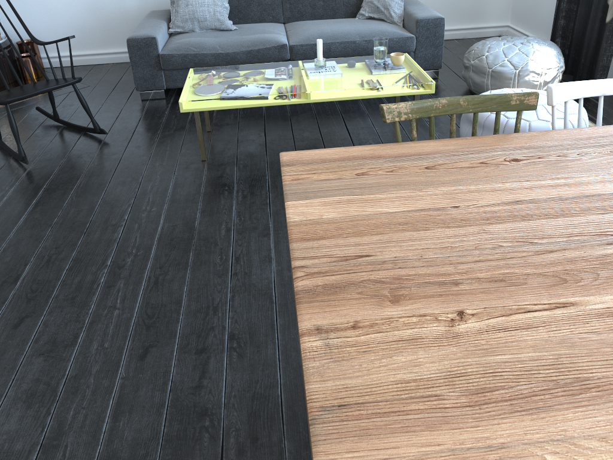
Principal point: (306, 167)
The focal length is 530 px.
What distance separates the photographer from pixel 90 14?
480cm

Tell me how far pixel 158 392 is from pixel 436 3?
4429 mm

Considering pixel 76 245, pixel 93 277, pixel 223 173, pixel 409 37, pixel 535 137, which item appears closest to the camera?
pixel 535 137

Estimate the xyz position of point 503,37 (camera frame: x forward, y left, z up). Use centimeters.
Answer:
(387, -145, 95)

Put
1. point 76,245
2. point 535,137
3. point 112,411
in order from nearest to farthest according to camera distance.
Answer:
point 535,137
point 112,411
point 76,245

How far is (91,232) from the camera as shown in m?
2.46

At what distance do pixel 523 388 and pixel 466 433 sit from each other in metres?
0.12

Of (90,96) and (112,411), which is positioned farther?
(90,96)

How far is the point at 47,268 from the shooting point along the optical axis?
7.32 ft

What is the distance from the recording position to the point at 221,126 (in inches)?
138

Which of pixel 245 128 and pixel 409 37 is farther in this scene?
pixel 409 37

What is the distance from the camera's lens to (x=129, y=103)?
3985 millimetres

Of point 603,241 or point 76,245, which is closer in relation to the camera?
point 603,241

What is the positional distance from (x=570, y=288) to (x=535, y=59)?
2898mm

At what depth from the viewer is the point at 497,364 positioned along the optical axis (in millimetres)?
802

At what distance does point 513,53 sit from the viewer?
3.54 metres

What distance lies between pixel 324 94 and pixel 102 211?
131 centimetres

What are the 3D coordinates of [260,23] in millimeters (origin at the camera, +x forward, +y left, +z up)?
(4544, 395, 1241)

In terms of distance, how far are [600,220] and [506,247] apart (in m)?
0.24

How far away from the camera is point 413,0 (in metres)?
4.54

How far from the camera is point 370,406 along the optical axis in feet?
2.45

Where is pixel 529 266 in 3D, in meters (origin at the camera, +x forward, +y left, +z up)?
(1.00, -0.42, -0.19)

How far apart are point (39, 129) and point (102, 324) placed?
218 centimetres
